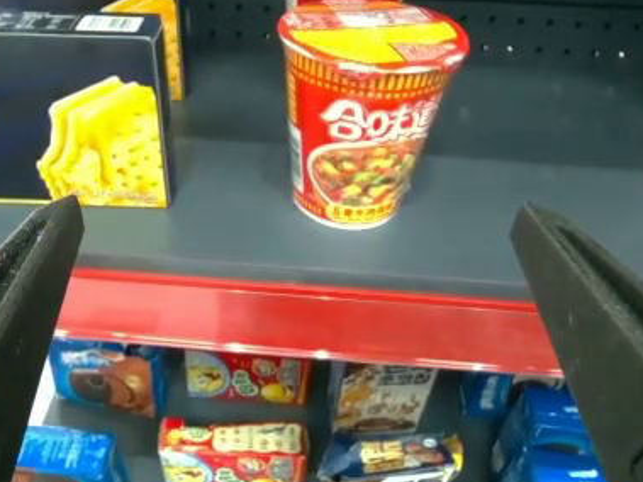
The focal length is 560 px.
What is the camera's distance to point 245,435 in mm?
547

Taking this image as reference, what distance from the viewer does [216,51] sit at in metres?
0.47

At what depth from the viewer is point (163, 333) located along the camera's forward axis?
28.5 centimetres

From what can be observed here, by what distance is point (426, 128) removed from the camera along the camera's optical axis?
0.29 m

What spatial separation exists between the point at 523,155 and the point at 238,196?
0.643 ft

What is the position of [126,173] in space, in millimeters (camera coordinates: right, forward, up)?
(-106, 291, 36)

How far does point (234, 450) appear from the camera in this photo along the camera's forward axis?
534mm

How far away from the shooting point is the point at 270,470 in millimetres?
550

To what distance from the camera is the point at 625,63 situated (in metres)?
0.52

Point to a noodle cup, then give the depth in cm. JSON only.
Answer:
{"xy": [370, 107], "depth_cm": 25.6}

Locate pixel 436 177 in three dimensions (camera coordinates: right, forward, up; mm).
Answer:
(71, 359, 40)

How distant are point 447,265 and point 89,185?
197 mm

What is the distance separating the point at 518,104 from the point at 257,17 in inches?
8.77

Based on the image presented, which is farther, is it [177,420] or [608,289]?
[177,420]

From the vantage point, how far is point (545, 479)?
0.51m

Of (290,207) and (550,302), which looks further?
(290,207)

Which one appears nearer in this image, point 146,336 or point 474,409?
point 146,336

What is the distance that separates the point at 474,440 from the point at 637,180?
38.7cm
